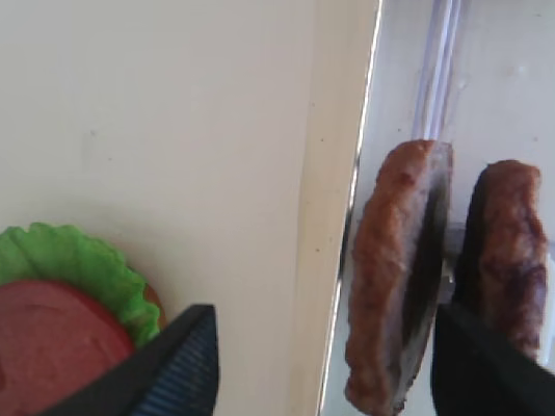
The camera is 22 centimetres above the work surface.
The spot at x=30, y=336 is 3 centimetres above the work surface.
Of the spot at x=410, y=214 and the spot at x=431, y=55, the spot at x=431, y=55 is lower.
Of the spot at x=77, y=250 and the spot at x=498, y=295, the spot at x=77, y=250 is lower.
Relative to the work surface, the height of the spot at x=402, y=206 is 8 centimetres.
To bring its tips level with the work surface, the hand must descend 11 centimetres.
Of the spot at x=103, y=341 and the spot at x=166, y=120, the spot at x=103, y=341 is higher.
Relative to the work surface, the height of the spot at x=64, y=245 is 2 centimetres.
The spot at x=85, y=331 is 3 centimetres above the work surface.
